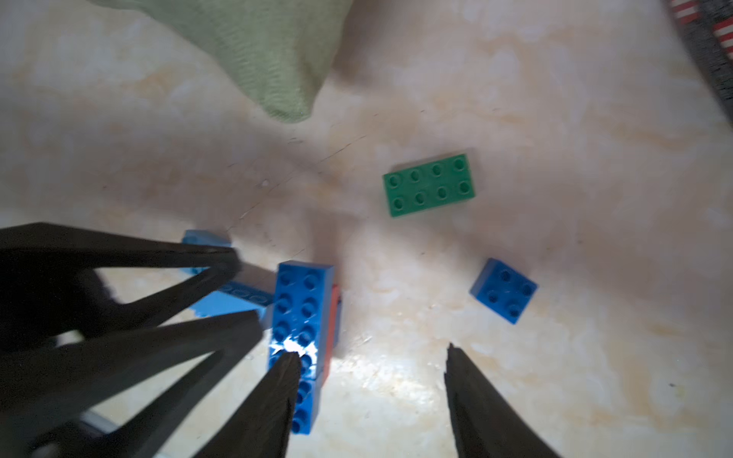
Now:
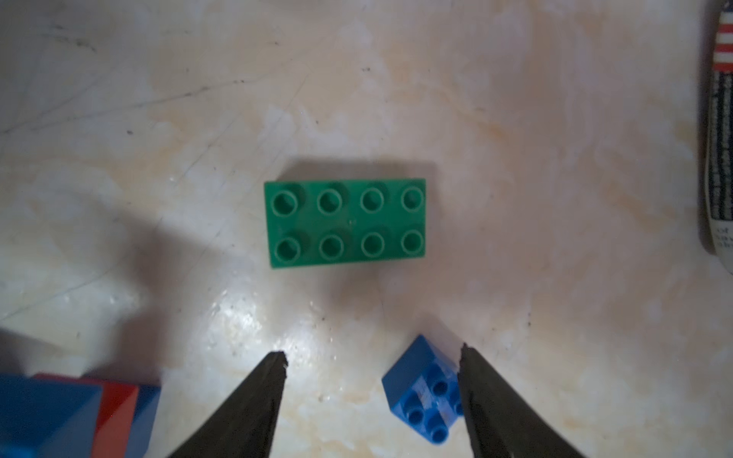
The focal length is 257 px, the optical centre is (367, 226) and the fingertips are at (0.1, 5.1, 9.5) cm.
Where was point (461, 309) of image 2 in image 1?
[517, 236]
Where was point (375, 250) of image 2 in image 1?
[444, 196]
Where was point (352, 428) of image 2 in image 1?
[456, 329]
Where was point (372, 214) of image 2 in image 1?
[438, 177]
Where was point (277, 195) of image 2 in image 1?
[390, 178]
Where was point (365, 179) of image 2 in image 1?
[431, 162]
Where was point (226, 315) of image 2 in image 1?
[369, 256]
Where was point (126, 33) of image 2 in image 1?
[316, 132]
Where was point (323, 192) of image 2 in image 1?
[411, 171]
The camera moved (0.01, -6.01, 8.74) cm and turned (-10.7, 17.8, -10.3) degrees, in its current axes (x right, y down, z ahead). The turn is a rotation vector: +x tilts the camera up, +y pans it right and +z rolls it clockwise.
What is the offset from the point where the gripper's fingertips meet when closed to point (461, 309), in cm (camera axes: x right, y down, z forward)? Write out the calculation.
Match in image 1: (517, 236)
Lens distortion: small
Without the rotation = (517, 236) rotated by (10.7, -17.8, 10.3) degrees = (425, 206)
Disparity in y = 206 - 309 = -103 px
Pixels from centre = 206 - 226 = -20 px
Depth = (focal length * move down - pixels from centre * move ahead) / disparity = (257 * (-6.01) - (-20) * 8.74) / (-103) = (-1544.57 - (-174.8)) / (-103) = -1369.77 / (-103) = 13.3 cm
Right of the camera ≈ 4.8 cm
Down from the camera ≈ 4.0 cm
From the fingertips = (right, down, depth) - fingertips = (4.8, 4.0, 13.3) - (0.1, 5.1, 9.5) = (4.7, -1.1, 3.8) cm
If I closed now, would that point be between the fingertips? no
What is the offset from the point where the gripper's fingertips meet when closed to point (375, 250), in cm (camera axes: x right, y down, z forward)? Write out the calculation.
Match in image 1: (444, 196)
Lens distortion: small
Without the rotation = (444, 196) rotated by (10.7, -17.8, 10.3) degrees = (372, 155)
Disparity in y = 155 - 250 = -95 px
Pixels from centre = 155 - 226 = -71 px
Depth = (focal length * move down - pixels from centre * move ahead) / disparity = (257 * (-6.01) - (-71) * 8.74) / (-95) = (-1544.57 - (-620.54)) / (-95) = -924.03 / (-95) = 9.7 cm
Right of the camera = (x - centre x) * depth / focal length = (375 - 367) * 9.7 / 257 = 0.3 cm
Down from the camera = (y - centre y) * depth / focal length = (250 - 226) * 9.7 / 257 = 0.9 cm
From the fingertips = (right, down, depth) - fingertips = (0.3, 0.9, 9.7) - (0.1, 5.1, 9.5) = (0.2, -4.2, 0.2) cm
If I closed now, would that point be between the fingertips? no
